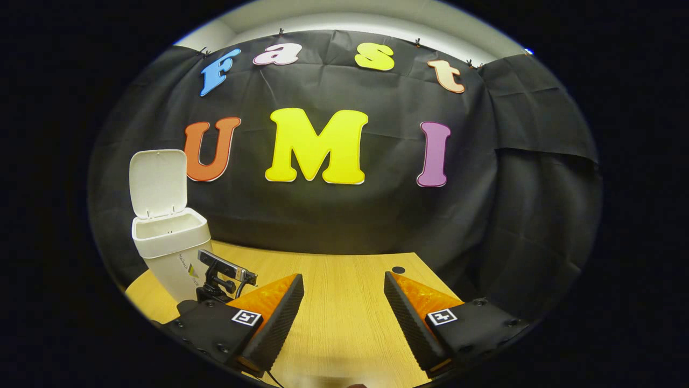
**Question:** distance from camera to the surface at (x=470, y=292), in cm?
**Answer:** It's roughly 61.9 cm from the lens.

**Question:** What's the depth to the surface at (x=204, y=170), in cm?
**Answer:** That's 53.3 cm.

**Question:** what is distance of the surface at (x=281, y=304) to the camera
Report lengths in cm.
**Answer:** Roughly 8.6 cm.

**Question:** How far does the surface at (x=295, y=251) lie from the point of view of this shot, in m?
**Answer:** It's 0.670 m away.

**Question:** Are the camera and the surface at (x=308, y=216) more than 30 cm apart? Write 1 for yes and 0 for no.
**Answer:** 1

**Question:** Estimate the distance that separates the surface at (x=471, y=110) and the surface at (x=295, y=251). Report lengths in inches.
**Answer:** Approximately 44.7 in.

